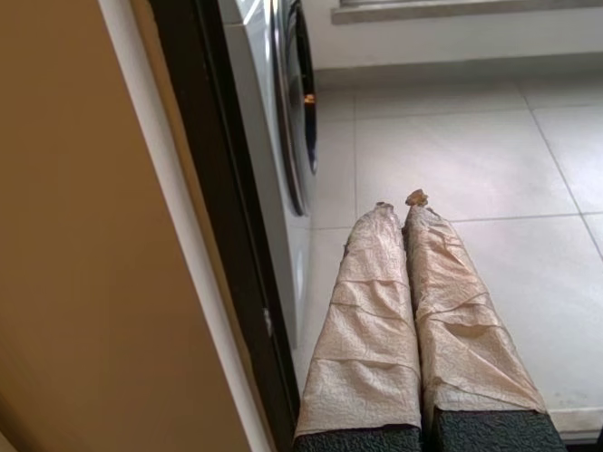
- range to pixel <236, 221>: 65.5 cm
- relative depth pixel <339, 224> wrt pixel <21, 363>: 96.1 cm
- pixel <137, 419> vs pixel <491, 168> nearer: pixel <137, 419>
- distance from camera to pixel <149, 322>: 64.2 cm
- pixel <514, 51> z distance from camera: 233.9 cm
